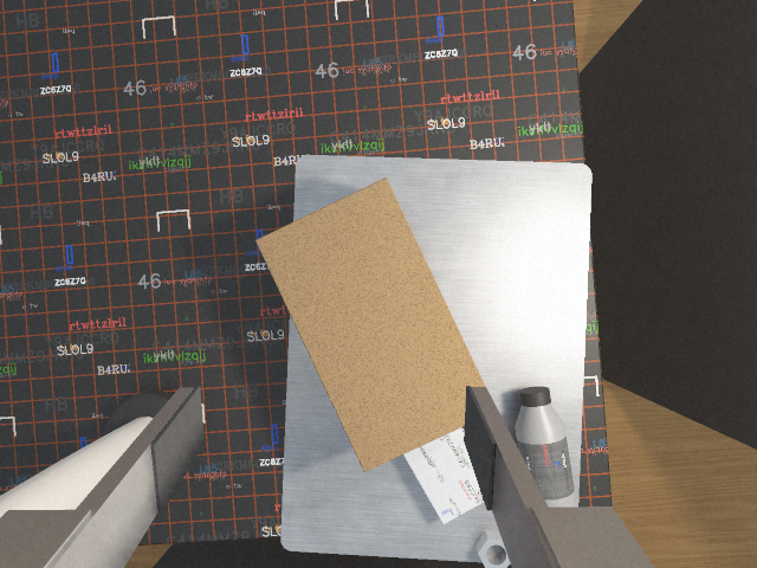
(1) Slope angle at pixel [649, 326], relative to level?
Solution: About 90 deg
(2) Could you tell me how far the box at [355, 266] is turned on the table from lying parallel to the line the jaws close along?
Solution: About 65 deg
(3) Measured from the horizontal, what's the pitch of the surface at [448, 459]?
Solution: About 0 deg
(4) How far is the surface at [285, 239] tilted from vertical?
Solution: About 90 deg
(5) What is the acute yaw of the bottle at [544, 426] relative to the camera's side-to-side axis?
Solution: About 81 deg
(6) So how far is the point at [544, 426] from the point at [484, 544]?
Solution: About 0.14 m
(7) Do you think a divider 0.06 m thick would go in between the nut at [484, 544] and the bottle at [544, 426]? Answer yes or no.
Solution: No
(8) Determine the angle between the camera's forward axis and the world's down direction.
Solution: About 2 deg
